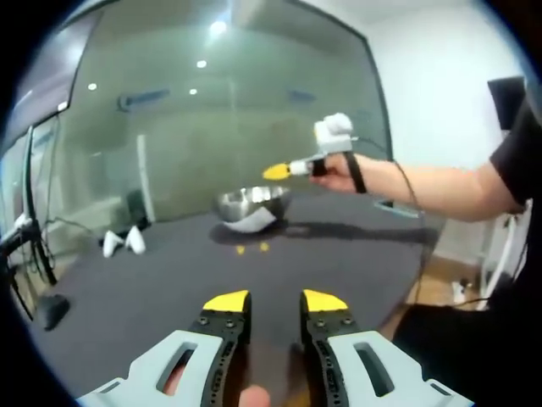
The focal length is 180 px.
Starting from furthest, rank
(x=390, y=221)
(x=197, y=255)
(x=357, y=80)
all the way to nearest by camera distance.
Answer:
(x=357, y=80)
(x=390, y=221)
(x=197, y=255)

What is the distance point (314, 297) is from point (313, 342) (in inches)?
1.58

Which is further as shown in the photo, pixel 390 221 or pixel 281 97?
pixel 281 97

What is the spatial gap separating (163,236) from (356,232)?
51.2 cm

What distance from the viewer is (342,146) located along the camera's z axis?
0.981 feet

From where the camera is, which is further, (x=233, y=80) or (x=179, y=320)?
(x=233, y=80)

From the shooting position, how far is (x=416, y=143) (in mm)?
993

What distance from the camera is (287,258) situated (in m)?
0.296

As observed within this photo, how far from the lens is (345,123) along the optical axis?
28.5 cm

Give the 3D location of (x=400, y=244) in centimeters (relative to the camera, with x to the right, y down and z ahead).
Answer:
(23.1, 7.2, 27.1)

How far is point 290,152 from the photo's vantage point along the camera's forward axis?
85.3cm

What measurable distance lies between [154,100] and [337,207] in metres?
0.819

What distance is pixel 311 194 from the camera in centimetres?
79.9

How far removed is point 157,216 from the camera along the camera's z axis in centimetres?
63.1

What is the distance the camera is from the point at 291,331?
148 millimetres

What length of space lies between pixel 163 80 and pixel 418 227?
100.4 cm

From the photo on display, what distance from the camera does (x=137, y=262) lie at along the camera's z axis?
0.294 metres

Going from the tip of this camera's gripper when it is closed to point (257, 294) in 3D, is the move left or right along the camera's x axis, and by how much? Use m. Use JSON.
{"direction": "left", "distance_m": 0.023}

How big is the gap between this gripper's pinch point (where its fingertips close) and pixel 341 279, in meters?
0.142

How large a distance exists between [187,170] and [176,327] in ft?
2.072

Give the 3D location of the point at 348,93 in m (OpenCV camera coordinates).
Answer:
(0.476, -0.744, 0.955)

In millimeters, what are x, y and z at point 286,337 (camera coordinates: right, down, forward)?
(10, 129, 141)

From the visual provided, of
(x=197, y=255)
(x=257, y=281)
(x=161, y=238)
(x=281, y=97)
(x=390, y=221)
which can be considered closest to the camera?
(x=257, y=281)

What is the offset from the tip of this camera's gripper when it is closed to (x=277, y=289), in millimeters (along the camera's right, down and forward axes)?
(3, 60, 96)

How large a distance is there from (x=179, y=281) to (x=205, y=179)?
0.529m

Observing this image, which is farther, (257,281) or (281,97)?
(281,97)

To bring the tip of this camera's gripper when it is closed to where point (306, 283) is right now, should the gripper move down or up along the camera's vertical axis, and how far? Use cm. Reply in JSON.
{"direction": "down", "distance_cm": 5.4}
